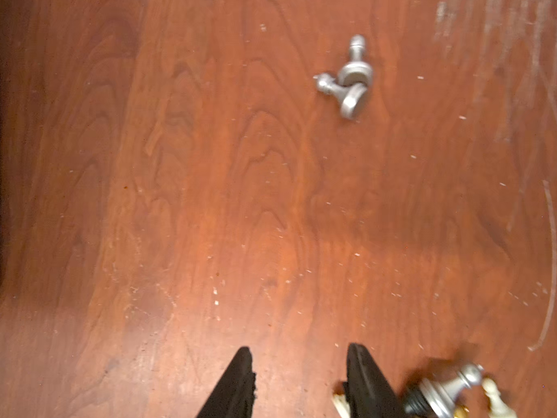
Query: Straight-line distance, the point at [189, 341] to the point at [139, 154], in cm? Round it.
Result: 14
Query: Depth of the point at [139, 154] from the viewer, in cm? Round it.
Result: 23
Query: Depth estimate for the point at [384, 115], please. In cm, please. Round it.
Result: 21
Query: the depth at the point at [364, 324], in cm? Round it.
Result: 20
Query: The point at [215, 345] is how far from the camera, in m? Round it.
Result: 0.21
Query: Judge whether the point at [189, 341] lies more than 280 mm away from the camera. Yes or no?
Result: No
